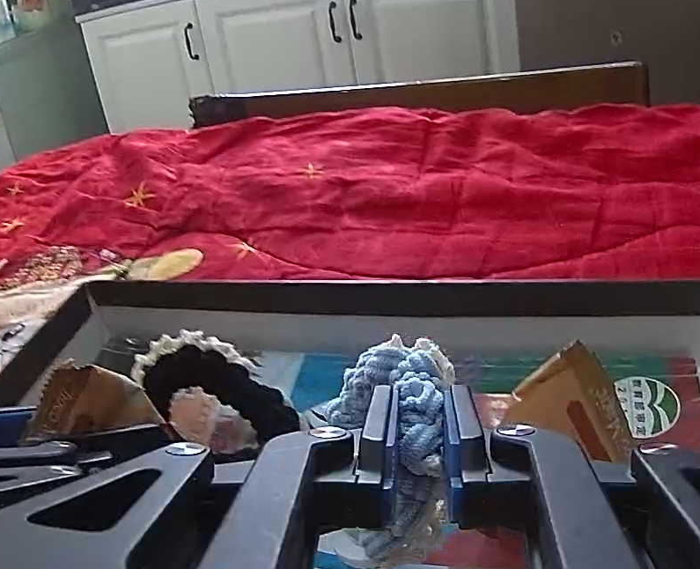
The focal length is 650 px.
the spot at (28, 85) rearward offset from the spot at (444, 89) ... 125.7 centimetres
d(the spot at (578, 424), the spot at (10, 488)) ... 14.3 centimetres
the spot at (578, 424) distance from viewpoint ... 17.3 centimetres
Distance (the spot at (102, 48), the spot at (28, 85)) ... 27.3 centimetres
depth order the spot at (81, 222) vs the spot at (461, 63) - farther ... the spot at (461, 63)
farther one between the spot at (10, 488) and the spot at (102, 48) ... the spot at (102, 48)
the spot at (461, 63) ↔ the spot at (81, 222) distance ... 134.7 centimetres
